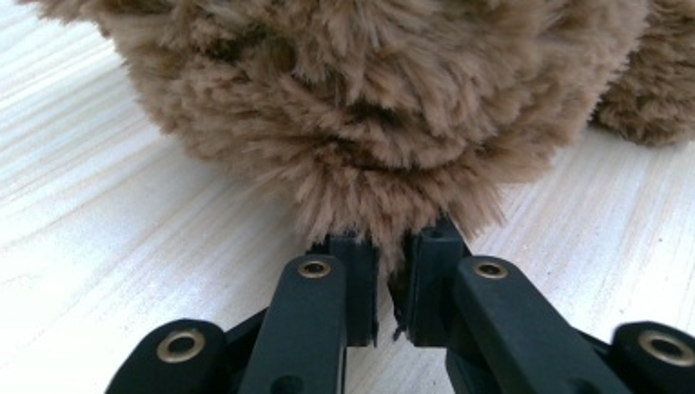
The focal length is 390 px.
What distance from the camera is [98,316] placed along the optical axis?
10.9cm

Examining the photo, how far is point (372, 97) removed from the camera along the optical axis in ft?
0.227

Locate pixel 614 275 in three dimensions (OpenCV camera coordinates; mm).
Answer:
(86, 25, 128)

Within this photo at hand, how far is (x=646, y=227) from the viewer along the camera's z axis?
0.460 ft

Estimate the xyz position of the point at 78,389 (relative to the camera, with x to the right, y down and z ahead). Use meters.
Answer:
(-0.067, 0.048, 0.098)

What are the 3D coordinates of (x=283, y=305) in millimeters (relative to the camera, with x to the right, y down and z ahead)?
(-10, 17, 63)

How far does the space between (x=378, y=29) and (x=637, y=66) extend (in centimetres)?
13.3

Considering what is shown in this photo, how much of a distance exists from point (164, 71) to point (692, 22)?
0.162 metres

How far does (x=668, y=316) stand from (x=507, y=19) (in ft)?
0.367

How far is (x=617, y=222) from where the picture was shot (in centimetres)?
14.1

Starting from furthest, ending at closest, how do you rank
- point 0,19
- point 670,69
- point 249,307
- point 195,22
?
point 0,19 > point 670,69 > point 249,307 > point 195,22

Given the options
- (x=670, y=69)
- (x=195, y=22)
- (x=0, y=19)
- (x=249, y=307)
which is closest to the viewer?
(x=195, y=22)

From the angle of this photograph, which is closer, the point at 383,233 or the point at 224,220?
the point at 383,233

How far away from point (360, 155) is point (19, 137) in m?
0.142

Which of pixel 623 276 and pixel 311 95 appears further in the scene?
pixel 623 276

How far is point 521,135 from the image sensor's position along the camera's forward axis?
0.261 ft

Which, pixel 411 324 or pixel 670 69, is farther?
pixel 670 69

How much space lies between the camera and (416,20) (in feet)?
0.209

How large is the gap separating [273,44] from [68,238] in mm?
100

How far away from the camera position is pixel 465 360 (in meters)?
0.072

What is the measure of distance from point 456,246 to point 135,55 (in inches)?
2.90

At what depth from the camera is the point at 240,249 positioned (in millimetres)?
124

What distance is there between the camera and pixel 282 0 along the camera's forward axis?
63 millimetres
